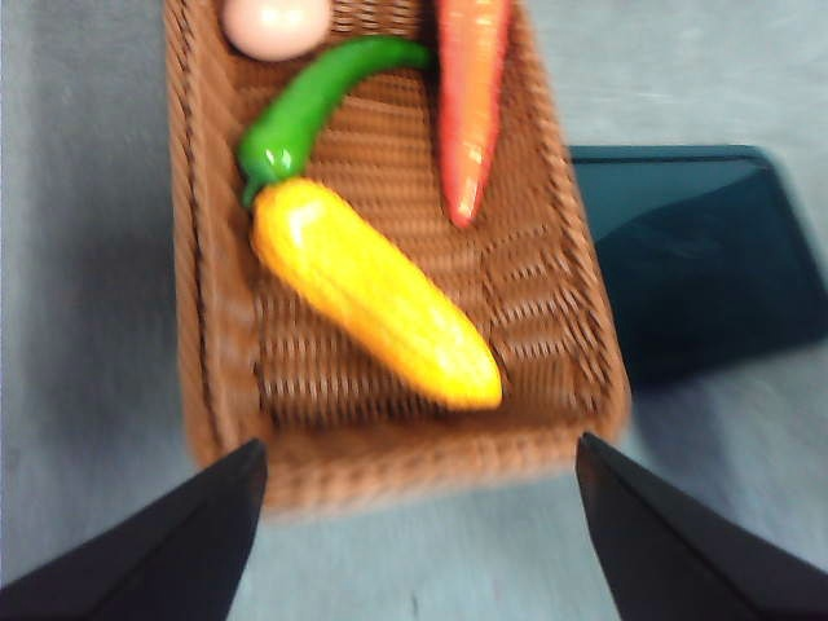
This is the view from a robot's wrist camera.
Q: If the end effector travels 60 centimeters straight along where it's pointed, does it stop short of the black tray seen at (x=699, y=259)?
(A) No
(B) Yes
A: A
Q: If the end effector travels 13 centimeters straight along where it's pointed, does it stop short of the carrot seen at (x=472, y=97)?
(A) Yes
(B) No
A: A
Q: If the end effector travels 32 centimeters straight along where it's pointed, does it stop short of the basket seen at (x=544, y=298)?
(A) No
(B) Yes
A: A
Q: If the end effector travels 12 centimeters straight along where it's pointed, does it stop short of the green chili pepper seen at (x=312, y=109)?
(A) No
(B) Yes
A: B
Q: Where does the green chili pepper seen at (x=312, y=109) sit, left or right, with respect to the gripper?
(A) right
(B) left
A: B
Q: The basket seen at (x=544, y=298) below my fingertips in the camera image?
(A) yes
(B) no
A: B
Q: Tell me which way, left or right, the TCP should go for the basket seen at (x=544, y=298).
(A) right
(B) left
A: A
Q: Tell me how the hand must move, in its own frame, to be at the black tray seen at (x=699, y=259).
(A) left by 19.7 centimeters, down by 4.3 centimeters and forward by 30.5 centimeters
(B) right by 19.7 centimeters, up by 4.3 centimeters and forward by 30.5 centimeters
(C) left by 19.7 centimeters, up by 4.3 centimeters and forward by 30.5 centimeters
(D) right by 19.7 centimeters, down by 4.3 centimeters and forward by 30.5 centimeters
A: D
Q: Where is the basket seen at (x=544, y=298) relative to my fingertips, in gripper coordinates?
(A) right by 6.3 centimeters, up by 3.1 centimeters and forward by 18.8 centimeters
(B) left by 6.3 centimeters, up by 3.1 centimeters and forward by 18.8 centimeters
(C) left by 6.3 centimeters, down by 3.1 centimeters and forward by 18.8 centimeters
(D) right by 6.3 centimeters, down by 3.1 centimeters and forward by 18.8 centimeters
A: D
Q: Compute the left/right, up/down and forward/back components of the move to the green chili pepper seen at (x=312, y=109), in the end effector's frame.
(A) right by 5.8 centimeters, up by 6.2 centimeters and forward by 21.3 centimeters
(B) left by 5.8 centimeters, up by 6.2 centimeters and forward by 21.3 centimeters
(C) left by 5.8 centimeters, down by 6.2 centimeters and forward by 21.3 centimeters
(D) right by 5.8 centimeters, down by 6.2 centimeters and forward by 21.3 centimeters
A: B
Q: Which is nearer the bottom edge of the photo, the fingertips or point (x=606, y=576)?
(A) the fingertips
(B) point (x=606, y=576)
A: B
